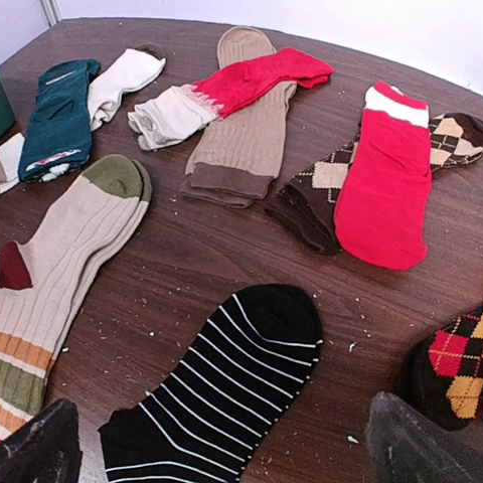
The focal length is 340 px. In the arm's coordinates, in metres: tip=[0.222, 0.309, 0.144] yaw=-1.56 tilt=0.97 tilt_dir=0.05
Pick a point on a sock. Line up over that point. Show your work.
Sock: at (198, 428)
Going straight down, the gripper lands at: (237, 428)
Error right in the picture ~ -0.026 m
Error up in the picture ~ 0.000 m
Picture right, in the arm's axes = (cos(yaw), sin(yaw)) = (cos(-1.56), sin(-1.56)) = (0.011, -1.000)
Picture up, in the arm's axes = (-sin(yaw), cos(yaw)) = (1.000, 0.011)
Move = error right * picture right + error up * picture up = -0.026 * (0.011, -1.000) + 0.000 * (1.000, 0.011) = (0.000, 0.026) m
New position = tip + move = (0.222, 0.309) + (0.000, 0.026) = (0.222, 0.335) m
Length of the move = sqrt(0.000**2 + 0.026**2) = 0.026 m
Lined up to begin with (within 0.02 m)? 0.026 >= 0.02, so no
